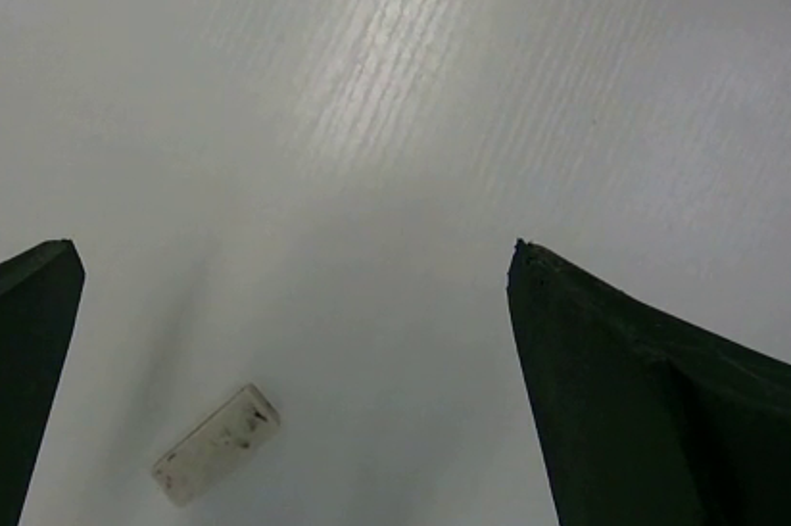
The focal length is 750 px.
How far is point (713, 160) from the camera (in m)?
0.306
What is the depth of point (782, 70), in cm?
30.5
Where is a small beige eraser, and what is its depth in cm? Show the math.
Position in the image: (219, 442)
Edge pixels: (165, 492), (268, 400)
Size in pixels = sqrt((268 - 165)**2 + (492 - 400)**2) = 138 px
Physical size ~ 5.7 cm
Distance from the camera = focal length * physical size / size in pixels = 750 * 5.7 / 138 = 31.0 cm
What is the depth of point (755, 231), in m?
0.305
